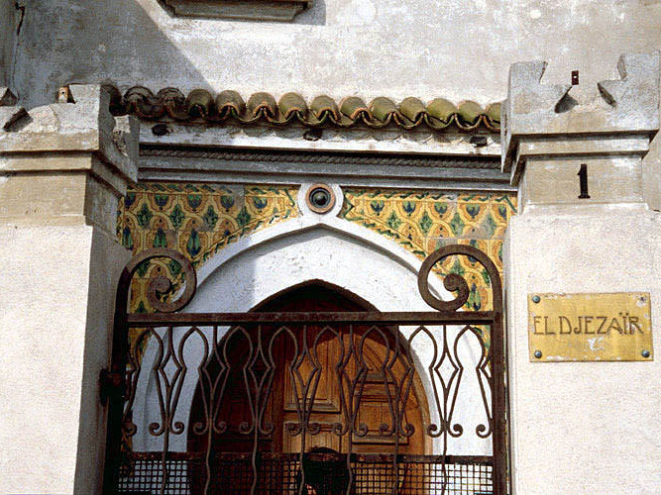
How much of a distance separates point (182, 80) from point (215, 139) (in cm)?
72

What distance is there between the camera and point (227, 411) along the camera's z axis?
652 centimetres

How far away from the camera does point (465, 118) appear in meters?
6.62

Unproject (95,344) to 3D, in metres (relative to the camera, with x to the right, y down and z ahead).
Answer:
(-0.92, 0.38, 4.14)

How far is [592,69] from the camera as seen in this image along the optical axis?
23.7 ft

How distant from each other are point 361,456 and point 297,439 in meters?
2.41

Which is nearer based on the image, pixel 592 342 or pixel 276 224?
pixel 592 342

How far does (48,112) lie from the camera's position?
419cm

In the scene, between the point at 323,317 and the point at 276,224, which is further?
the point at 276,224

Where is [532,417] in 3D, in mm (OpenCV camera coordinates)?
(726, 610, 3811)

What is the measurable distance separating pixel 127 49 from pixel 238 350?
7.09ft

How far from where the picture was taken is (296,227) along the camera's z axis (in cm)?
660

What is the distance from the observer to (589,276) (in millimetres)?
3911

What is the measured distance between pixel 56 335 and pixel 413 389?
123 inches

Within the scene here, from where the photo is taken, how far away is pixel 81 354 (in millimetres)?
3993

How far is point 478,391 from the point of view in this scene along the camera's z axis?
253 inches

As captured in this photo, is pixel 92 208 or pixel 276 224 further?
pixel 276 224

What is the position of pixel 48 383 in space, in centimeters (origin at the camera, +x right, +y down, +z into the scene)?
(-106, 51, 396)

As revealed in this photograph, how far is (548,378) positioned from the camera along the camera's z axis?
3.84 metres

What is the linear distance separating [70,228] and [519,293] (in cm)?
173

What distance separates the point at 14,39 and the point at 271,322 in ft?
12.1
